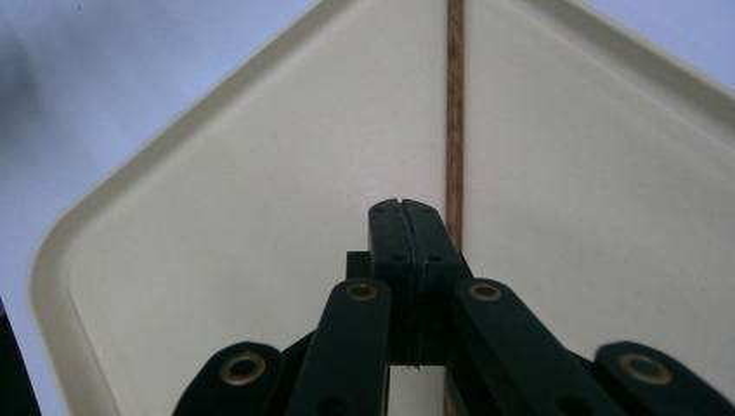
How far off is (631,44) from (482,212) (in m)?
0.089

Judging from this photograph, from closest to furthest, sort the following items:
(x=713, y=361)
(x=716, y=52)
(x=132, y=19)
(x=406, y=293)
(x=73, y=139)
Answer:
(x=406, y=293) < (x=713, y=361) < (x=716, y=52) < (x=73, y=139) < (x=132, y=19)

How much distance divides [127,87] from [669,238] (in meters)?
0.270

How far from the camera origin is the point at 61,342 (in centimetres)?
16.2

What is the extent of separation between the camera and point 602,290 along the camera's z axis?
13.3 centimetres

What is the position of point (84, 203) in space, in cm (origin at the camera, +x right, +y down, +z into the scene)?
(-13.6, -0.2, 18.0)

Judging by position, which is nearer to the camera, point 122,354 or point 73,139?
point 122,354

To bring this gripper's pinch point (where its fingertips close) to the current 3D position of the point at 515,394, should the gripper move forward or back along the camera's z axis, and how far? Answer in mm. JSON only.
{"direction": "back", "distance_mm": 64}

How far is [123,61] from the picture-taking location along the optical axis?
0.222m

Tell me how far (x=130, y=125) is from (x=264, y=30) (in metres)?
0.090

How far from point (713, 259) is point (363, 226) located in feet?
0.408

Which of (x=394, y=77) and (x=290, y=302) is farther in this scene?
(x=394, y=77)

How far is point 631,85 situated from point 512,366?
0.492 feet

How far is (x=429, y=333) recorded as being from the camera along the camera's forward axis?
7.5cm

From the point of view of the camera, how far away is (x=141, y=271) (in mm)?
174

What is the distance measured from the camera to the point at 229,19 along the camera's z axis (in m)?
0.214

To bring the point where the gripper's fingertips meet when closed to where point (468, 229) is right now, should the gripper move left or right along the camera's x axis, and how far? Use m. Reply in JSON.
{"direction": "right", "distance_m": 0.032}

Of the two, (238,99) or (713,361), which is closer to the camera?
(713,361)

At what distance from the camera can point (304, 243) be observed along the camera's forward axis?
16.2cm

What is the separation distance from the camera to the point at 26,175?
21.0 centimetres

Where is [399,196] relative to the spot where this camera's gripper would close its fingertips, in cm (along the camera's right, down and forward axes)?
(0.5, -1.1, 4.7)

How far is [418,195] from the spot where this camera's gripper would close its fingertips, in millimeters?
48

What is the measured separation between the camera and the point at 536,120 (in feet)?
0.511

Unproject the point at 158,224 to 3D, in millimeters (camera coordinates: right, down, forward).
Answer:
(-100, 8, 180)

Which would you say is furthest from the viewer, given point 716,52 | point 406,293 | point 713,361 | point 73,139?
point 73,139

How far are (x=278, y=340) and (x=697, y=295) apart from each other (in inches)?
5.97

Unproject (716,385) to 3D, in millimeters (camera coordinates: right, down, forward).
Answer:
(110, 56, 118)
